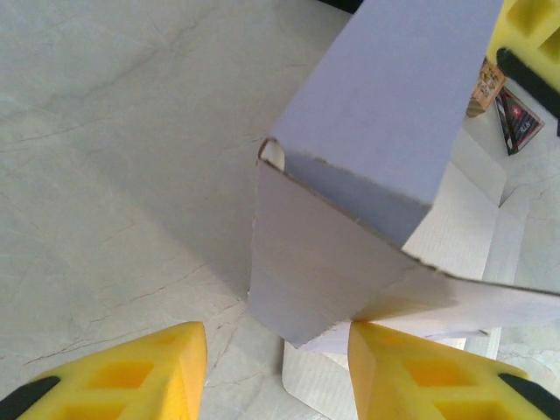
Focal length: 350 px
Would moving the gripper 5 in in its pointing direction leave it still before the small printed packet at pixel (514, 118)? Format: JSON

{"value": true}

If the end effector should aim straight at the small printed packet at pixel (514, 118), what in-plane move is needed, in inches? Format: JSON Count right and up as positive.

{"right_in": 9.1, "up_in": 0.3}

